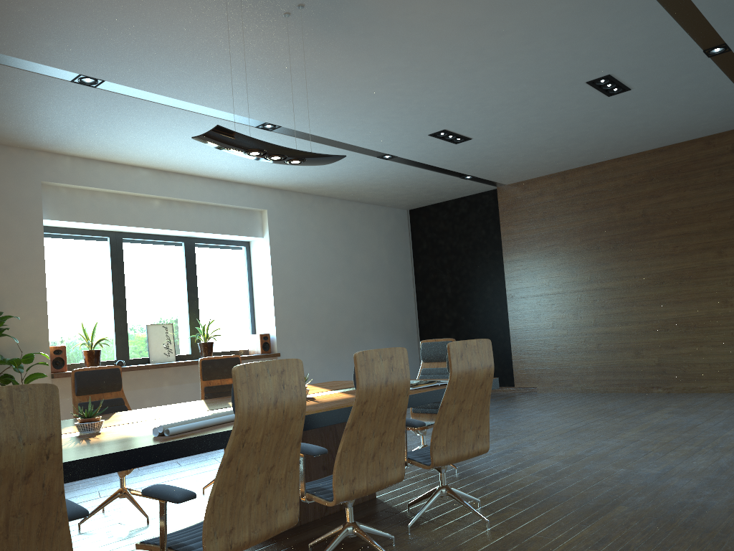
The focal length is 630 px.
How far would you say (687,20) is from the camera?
554 cm

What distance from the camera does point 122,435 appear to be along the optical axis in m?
3.11

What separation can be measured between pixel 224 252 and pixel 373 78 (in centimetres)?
473

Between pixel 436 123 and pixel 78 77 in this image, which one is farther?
pixel 436 123

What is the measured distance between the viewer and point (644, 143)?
9367 mm

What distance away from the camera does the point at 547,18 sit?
5.29 meters

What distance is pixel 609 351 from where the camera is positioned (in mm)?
10178

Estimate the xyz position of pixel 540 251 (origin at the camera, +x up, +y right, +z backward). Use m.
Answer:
(0.92, 2.99, -10.95)

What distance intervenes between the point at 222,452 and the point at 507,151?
18.7ft

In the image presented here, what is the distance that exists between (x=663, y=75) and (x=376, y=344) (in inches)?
264

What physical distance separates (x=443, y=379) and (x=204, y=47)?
11.2 feet

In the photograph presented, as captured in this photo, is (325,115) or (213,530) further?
(325,115)

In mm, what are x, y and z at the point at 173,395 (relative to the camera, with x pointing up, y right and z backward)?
(-1253, -2679, -8773)

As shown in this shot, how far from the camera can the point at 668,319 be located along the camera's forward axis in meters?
9.59

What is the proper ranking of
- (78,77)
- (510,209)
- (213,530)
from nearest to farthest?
(213,530) → (78,77) → (510,209)

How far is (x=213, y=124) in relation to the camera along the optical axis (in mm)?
7167

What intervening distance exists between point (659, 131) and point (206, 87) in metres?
6.22

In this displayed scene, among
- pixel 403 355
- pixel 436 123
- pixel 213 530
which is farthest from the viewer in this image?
pixel 436 123

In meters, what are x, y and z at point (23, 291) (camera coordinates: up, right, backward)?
(0.15, -3.96, -7.32)

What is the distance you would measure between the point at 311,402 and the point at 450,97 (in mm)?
4256

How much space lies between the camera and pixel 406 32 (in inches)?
211

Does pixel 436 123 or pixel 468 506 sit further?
pixel 436 123

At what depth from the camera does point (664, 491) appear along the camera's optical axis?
428cm
